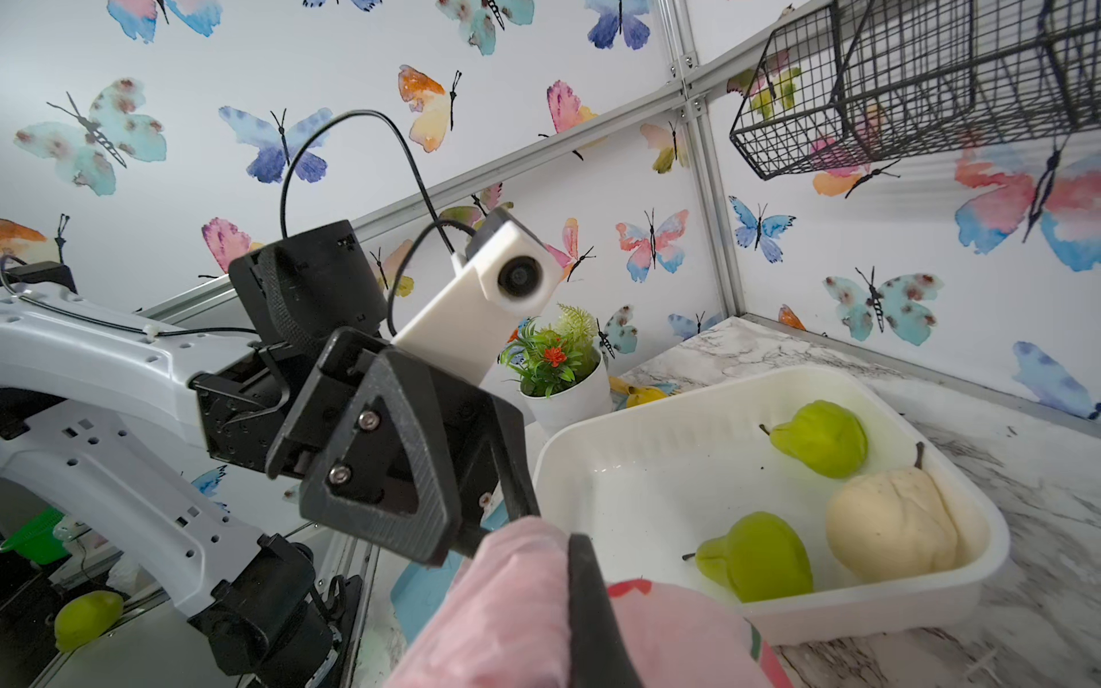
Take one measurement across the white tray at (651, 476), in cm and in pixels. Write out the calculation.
True span ≈ 25.0 cm
Edge pixels: (755, 377), (788, 643)
Span in pixels = √((788 - 755)² + (643 - 377)²) = 268 px
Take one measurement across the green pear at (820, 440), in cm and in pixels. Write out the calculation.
True span ≈ 6.3 cm
Edge pixels: (807, 464), (841, 406)
Span in pixels = √((841 - 807)² + (464 - 406)²) = 67 px
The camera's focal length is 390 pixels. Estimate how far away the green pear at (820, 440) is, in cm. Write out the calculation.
Depth = focal length × true span / span in pixels = 390 × 6.3 / 67 = 36.7 cm
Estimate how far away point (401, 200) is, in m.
0.570
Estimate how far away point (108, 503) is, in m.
0.299
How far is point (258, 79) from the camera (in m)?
0.536
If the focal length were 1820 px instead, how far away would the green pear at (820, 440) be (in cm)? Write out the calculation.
Depth = focal length × true span / span in pixels = 1820 × 6.3 / 67 = 171.1 cm
